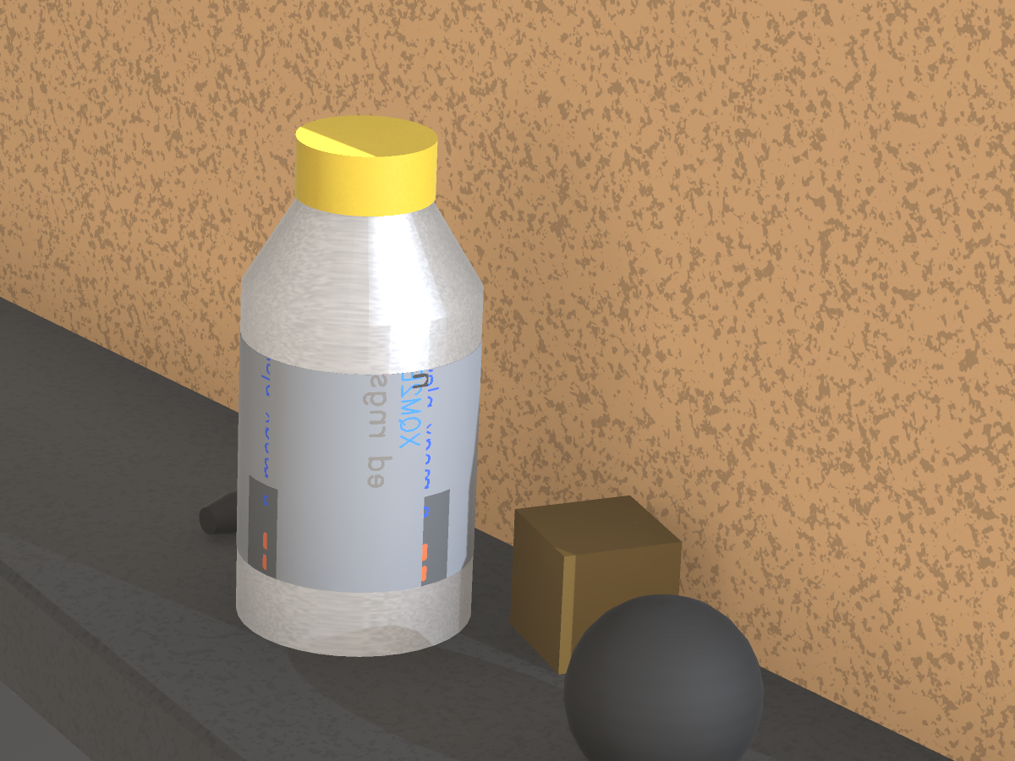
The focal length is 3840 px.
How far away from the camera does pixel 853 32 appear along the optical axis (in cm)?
76.6

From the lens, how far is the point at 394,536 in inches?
32.07

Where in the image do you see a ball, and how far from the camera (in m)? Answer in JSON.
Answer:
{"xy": [663, 684], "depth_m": 0.745}

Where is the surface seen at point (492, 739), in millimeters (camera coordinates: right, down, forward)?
(-3, 74, 788)

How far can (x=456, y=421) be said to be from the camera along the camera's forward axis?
2.675 feet

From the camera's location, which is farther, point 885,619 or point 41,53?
point 41,53

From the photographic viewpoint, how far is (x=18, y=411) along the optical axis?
3.120 ft

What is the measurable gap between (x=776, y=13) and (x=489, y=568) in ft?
0.519

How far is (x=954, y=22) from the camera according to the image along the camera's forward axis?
745 millimetres

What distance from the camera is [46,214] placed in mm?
1004

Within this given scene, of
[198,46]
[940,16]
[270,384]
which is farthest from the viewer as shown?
[198,46]

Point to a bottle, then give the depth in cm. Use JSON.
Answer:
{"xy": [359, 402], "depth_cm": 80.2}

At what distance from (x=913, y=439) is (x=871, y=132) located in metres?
0.063

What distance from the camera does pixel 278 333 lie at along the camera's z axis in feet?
2.636

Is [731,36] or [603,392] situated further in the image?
[603,392]

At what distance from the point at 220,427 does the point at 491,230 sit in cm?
11.4

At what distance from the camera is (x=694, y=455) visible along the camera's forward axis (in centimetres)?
82.9

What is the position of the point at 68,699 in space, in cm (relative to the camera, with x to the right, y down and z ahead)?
(-9.6, 7.0, 84.0)

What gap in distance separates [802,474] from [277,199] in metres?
0.180
